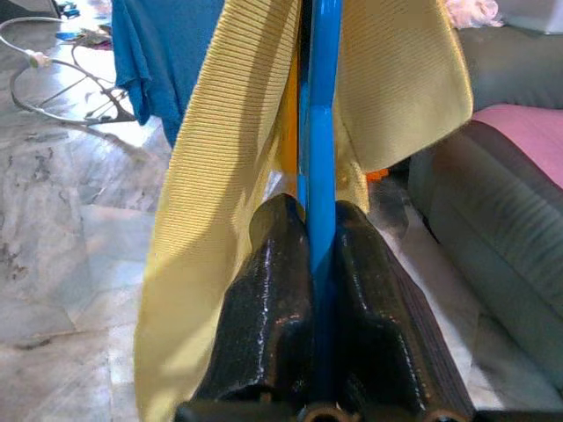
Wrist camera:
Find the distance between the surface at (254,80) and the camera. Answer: Estimated at 9.4 centimetres.
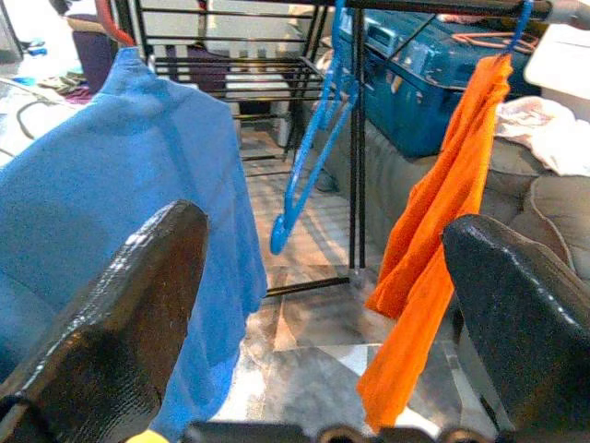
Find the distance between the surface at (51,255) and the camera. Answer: Estimated at 28.4 centimetres.
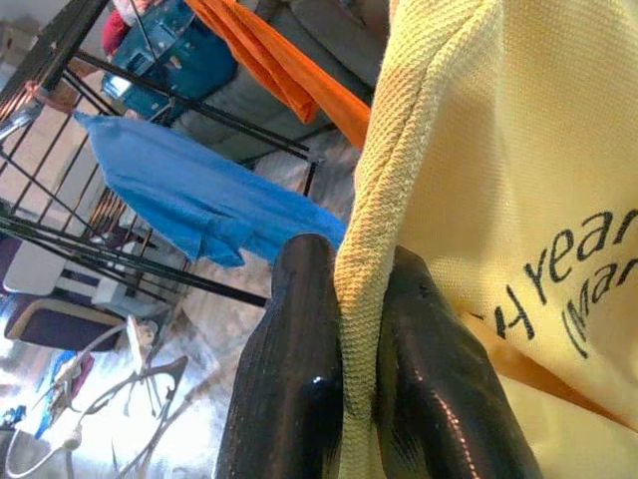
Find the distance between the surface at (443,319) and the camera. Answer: Estimated at 6.2 centimetres.
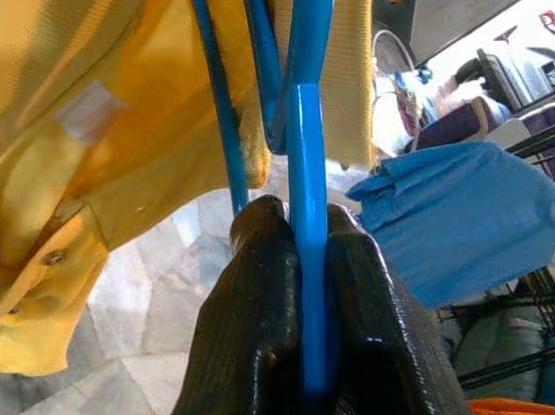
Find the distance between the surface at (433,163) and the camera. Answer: Estimated at 62.4 centimetres.
